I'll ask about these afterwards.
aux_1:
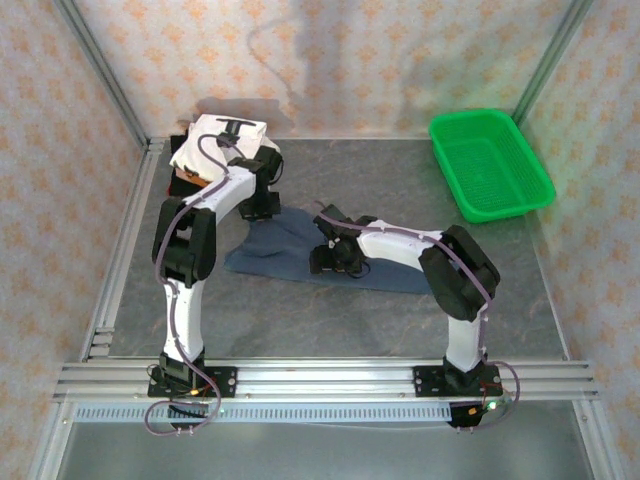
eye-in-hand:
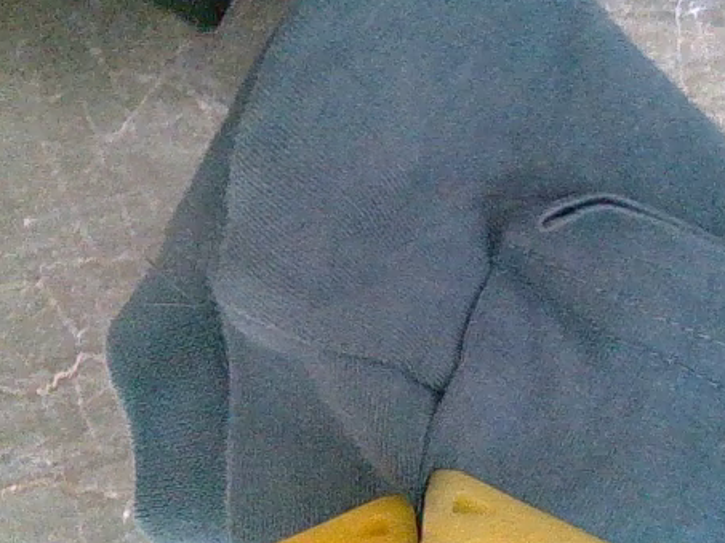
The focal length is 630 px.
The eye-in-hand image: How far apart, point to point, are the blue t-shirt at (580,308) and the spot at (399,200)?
My estimate is 3.7 cm.

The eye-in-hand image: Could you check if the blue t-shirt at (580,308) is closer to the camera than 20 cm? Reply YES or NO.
YES

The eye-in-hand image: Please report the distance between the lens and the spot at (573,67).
Depth: 10.0 cm.

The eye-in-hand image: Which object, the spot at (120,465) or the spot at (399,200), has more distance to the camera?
The spot at (120,465) is the farther one.

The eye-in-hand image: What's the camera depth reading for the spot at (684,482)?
I'd estimate 11.1 cm.

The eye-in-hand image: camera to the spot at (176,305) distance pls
Approximately 11.7 cm.

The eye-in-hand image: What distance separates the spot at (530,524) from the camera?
The spot at (530,524) sits about 7.4 cm away.

